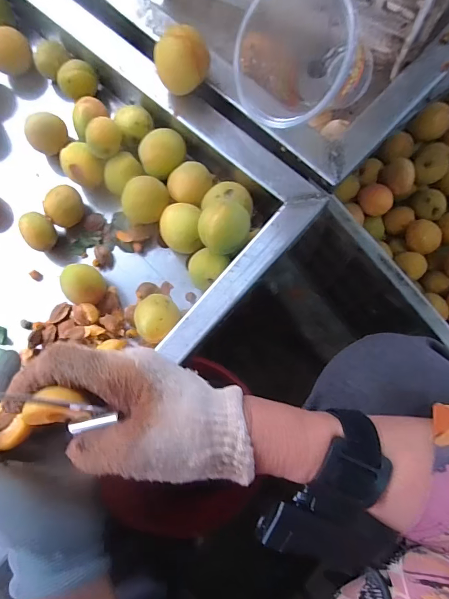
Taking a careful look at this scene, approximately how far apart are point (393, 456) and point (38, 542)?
0.218m

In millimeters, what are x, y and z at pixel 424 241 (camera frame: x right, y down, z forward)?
(267, -72, 558)

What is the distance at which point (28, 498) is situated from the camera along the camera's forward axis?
0.208 m

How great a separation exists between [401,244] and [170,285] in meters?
0.369

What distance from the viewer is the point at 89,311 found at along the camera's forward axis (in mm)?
354

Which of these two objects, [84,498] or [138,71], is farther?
[138,71]

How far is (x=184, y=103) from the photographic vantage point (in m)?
0.358

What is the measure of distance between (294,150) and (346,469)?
258 mm

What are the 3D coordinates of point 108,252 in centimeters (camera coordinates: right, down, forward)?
(-11.8, -4.4, 38.3)

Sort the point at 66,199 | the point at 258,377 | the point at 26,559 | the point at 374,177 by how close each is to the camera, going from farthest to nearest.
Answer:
the point at 258,377 → the point at 374,177 → the point at 66,199 → the point at 26,559

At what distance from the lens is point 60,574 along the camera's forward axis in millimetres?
205

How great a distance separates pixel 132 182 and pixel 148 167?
0.97 inches

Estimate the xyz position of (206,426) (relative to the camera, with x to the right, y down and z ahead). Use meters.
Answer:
(-0.011, 0.070, 0.199)

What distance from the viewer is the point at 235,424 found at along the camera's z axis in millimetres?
207

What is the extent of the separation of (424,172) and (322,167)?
0.974ft

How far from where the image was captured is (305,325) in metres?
0.753

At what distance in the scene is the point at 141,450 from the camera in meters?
0.183

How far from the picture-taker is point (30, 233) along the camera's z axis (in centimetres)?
36.9

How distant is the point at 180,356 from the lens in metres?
0.307

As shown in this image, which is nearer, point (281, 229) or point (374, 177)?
point (281, 229)

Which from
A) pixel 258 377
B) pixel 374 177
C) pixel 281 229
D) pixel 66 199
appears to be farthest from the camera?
pixel 258 377

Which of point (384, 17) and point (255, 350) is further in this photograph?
point (255, 350)

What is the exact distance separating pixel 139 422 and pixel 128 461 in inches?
0.80
